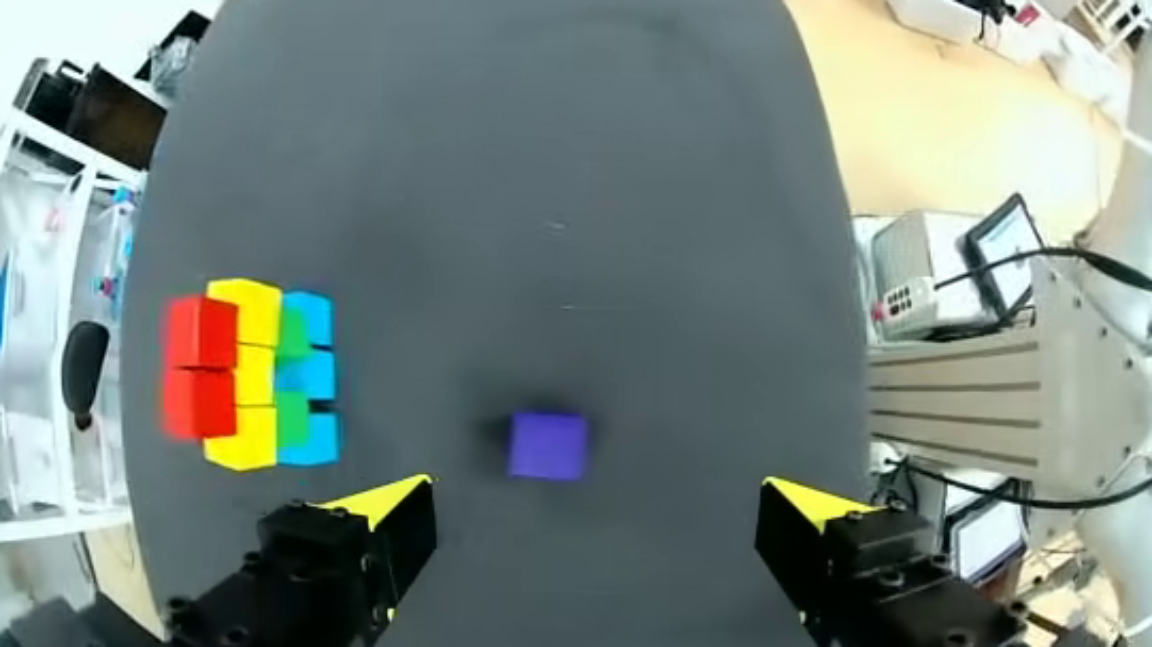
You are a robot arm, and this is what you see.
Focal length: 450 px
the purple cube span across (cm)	4
